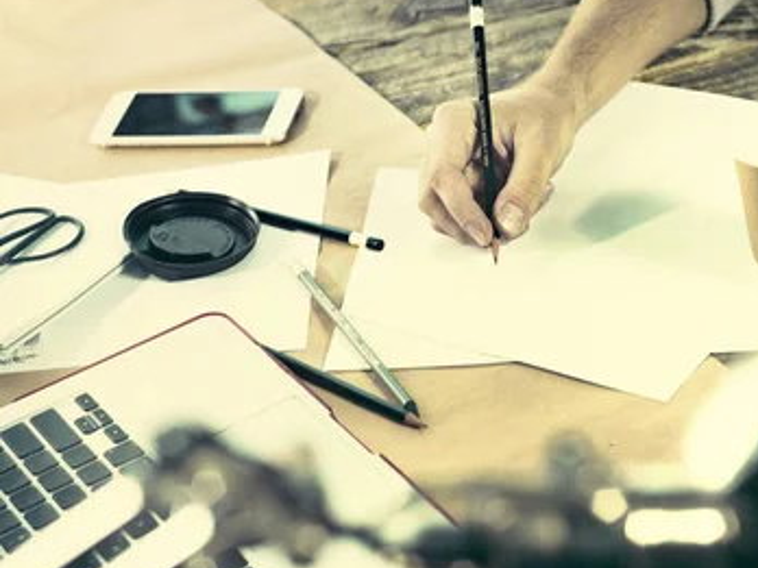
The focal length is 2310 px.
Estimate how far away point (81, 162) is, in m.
1.484
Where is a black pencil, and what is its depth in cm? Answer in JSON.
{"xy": [484, 116], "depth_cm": 138.4}
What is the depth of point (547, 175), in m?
1.418
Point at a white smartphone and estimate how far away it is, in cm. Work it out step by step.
Pixel: (197, 118)
Edges: (94, 125), (297, 112)
Span in pixels = sqrt((297 - 94)^2 + (125 - 112)^2) = 203 px
Physical span: about 13.2 cm
Depth = focal length * physical span / span in pixels = 2310 * 13.2 / 203 = 150.2 cm
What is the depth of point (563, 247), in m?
1.386
